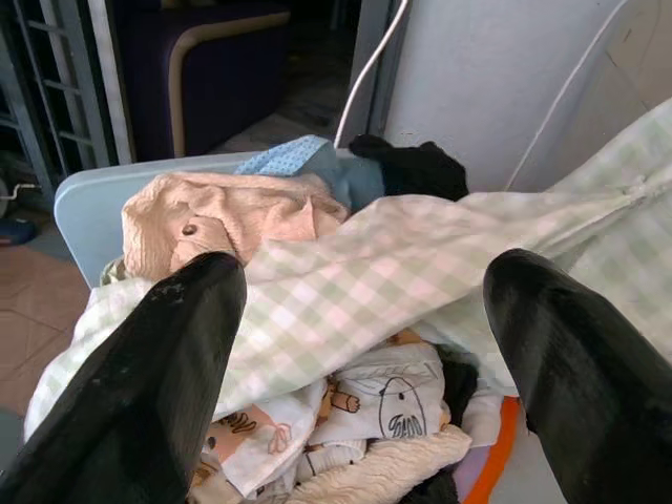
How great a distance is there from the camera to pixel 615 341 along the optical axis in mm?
63

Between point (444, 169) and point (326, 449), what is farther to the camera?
point (444, 169)

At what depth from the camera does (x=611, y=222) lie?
0.830 ft

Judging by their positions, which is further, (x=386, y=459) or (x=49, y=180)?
(x=49, y=180)

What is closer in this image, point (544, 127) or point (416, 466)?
point (416, 466)

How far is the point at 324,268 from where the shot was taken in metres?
0.292

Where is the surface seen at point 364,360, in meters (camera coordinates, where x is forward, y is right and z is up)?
(0.325, 0.018, -0.086)

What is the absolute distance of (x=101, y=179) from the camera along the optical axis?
39.9 cm

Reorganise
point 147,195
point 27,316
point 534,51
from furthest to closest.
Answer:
point 27,316 → point 534,51 → point 147,195

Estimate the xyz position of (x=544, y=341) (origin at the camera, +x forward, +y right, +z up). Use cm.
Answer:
(7.6, 3.7, -1.7)

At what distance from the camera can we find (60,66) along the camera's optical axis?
3.218 feet

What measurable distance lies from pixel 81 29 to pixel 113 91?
0.152 m

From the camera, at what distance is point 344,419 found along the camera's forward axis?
295mm

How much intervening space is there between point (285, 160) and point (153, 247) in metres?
0.153

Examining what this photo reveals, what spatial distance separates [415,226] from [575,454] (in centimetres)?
25.4

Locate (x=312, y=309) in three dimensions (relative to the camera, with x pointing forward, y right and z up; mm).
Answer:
(279, -20, -40)

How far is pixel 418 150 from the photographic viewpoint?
1.448ft

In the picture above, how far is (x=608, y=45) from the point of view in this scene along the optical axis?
28.35 inches

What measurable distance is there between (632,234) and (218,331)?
0.866ft

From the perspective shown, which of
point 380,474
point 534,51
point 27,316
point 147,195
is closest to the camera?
point 380,474

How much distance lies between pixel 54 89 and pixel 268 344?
1093mm

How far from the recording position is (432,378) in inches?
12.27

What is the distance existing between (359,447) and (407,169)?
26.5cm
